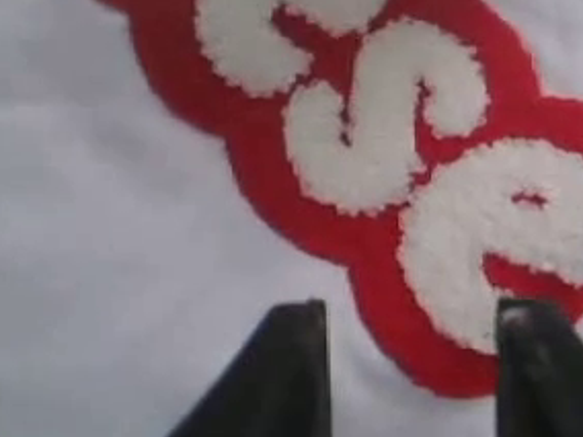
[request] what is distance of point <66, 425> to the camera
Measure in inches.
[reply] Roughly 8.2 inches.
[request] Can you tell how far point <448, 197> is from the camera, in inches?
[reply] Roughly 8.3 inches.
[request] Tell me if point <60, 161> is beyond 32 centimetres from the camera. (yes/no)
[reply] No.
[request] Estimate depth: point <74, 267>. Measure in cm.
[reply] It's 20.9 centimetres away.
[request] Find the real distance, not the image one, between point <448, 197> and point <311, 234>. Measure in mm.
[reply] approx 30 millimetres
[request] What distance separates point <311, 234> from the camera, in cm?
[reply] I'd estimate 21.3 centimetres.
